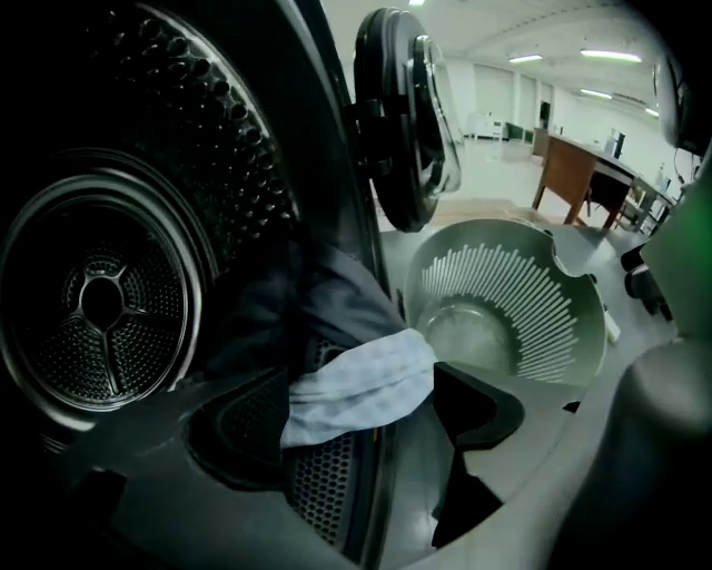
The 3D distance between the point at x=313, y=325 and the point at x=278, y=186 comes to 25.4 centimeters.
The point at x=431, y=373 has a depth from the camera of 15.7 centimeters.
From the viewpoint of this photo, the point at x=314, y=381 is 13.4 centimeters away.
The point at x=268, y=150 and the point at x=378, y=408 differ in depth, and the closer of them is the point at x=378, y=408.
